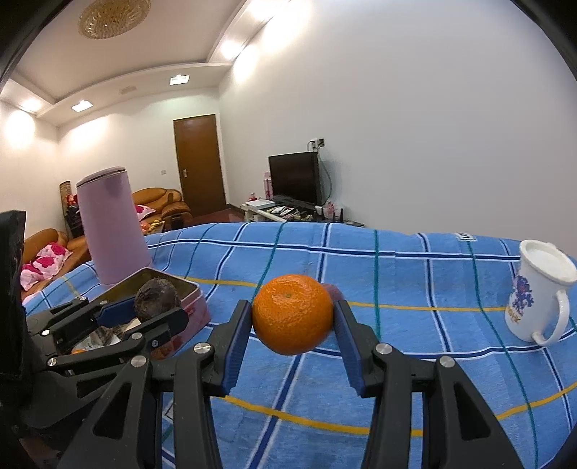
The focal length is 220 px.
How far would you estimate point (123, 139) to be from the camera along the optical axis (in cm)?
288.9

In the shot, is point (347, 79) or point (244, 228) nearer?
point (244, 228)

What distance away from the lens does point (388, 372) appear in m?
0.060

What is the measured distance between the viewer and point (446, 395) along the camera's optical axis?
4.5 cm

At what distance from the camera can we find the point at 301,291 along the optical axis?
11.3 centimetres

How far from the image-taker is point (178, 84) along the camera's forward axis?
2.929 m

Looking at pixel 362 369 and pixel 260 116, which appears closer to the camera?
pixel 362 369

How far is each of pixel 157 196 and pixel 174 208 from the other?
0.649 metres

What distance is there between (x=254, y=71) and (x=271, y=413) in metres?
3.233

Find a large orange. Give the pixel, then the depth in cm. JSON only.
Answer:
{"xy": [293, 314], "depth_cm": 10.5}

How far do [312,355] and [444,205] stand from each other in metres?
1.194

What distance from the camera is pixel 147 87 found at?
8.391 feet

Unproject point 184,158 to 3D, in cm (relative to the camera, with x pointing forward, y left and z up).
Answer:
(370.6, 208.8, 175.2)

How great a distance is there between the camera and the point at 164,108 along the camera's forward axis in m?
3.143

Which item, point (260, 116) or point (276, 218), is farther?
point (260, 116)

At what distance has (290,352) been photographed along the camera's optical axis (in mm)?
105

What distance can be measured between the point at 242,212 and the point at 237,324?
397.5 cm

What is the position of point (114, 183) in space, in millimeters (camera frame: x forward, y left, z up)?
(294, 322, 119)
